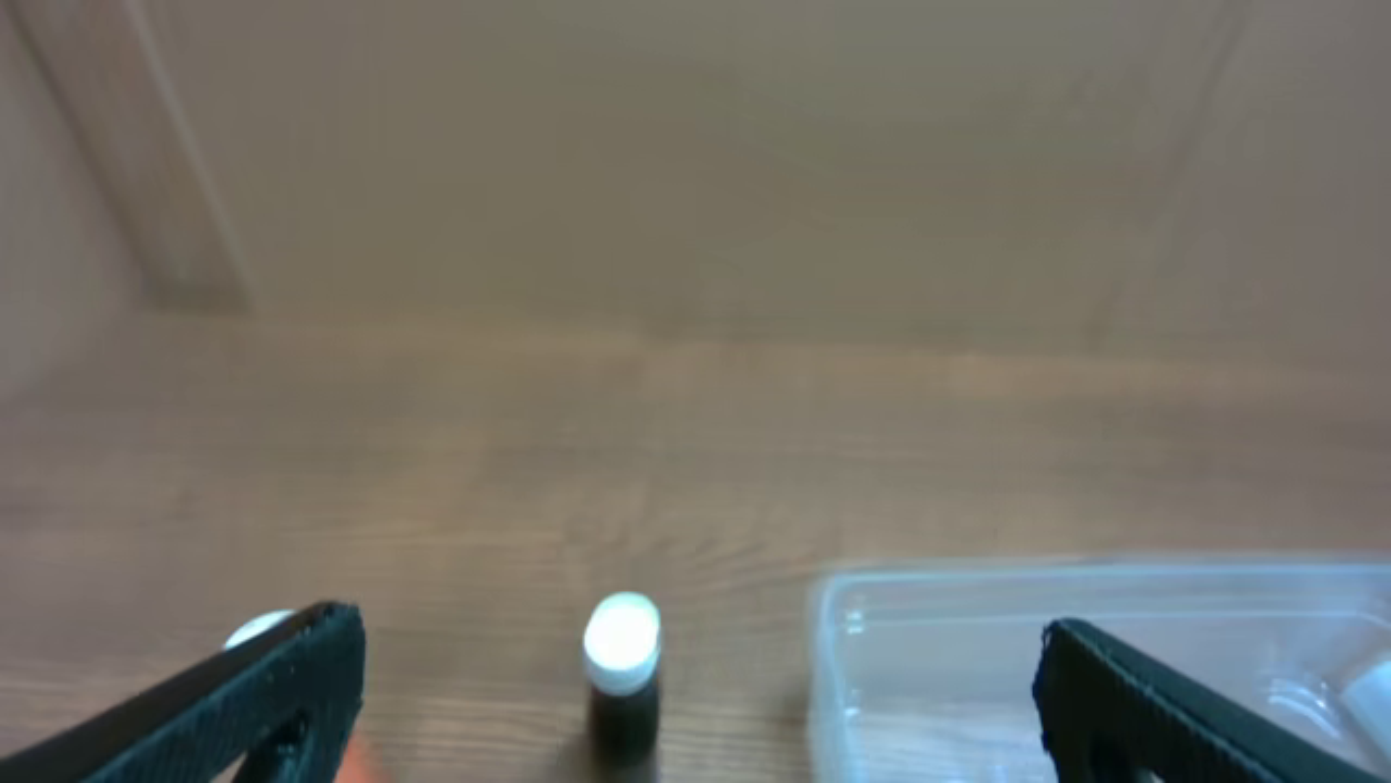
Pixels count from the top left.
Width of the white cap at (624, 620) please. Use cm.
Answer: Approx. 3.1 cm
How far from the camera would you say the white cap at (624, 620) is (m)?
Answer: Approx. 0.295 m
